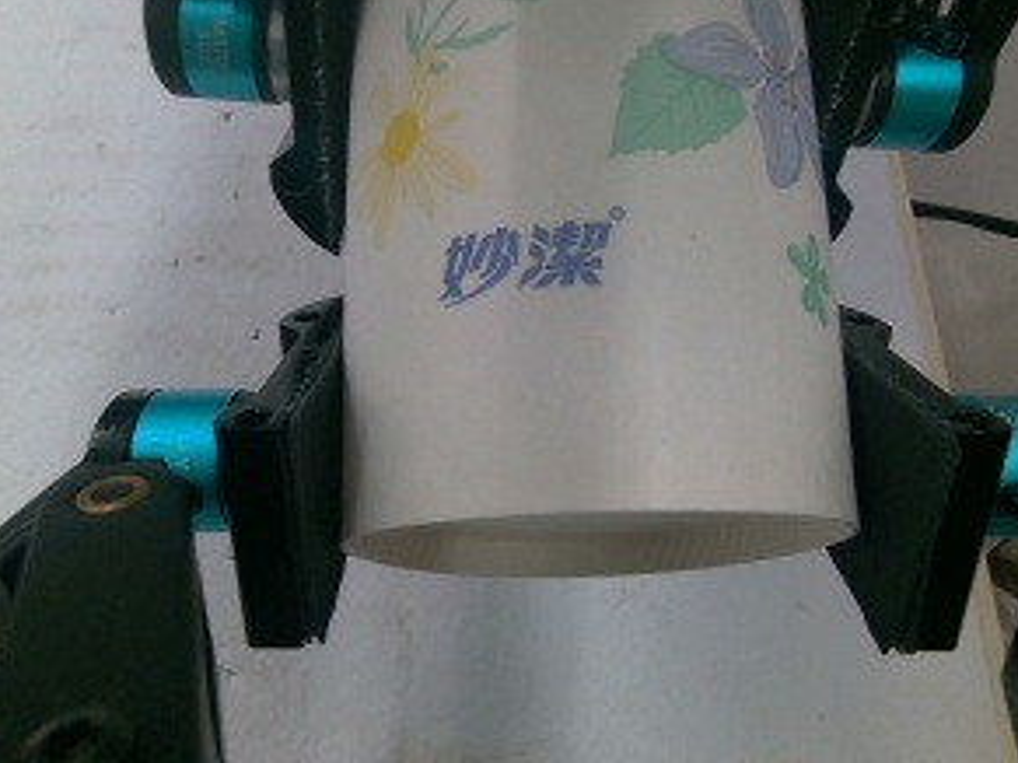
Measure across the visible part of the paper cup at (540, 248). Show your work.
Real span ≈ 4.3 cm
Edge pixels: (348, 248), (827, 248)
Span in pixels = 827 - 348 = 479 px
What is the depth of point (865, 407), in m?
0.073
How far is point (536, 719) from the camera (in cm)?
17.0
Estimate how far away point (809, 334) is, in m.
0.064
